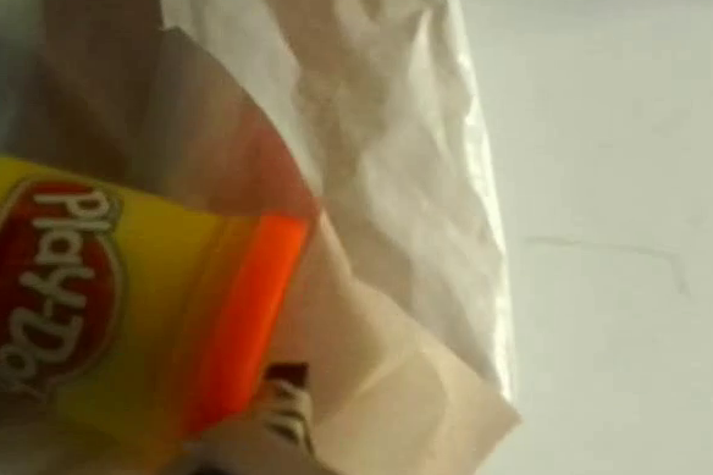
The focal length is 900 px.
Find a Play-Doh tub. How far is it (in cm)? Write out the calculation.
Position in the image: (48, 296)
Edge pixels: (54, 405), (129, 188)
Apparent size = sqrt((129 - 54)^2 + (405 - 188)^2) = 230 px
Real size ≈ 3.6 cm
Distance = focal length * real size / apparent size = 900 * 3.6 / 230 = 14.1 cm
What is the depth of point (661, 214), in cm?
20.2
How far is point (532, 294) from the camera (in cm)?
19.8
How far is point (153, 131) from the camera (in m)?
0.166
